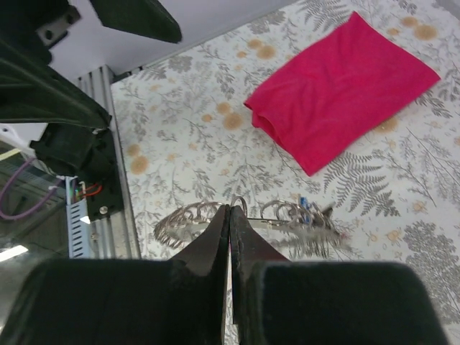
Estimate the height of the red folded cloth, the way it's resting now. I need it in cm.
3.4cm

